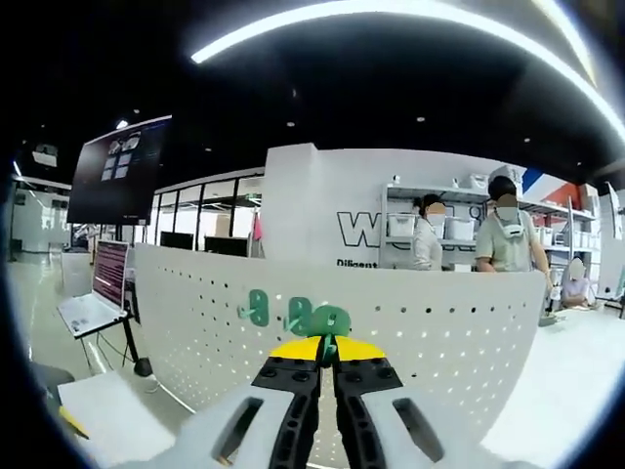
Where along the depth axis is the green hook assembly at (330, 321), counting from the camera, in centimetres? 12
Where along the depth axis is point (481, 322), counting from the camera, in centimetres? 16
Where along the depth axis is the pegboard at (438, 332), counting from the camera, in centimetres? 17
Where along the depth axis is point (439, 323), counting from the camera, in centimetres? 17
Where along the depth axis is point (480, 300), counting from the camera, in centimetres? 16
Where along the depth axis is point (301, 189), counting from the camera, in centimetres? 271
